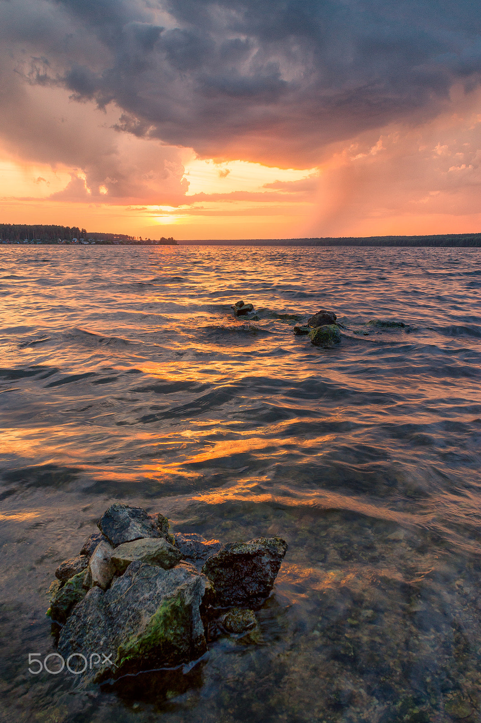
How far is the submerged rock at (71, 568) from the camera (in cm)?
278.1
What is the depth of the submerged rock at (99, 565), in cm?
258.0
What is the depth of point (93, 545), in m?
2.92
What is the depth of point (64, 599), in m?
2.57
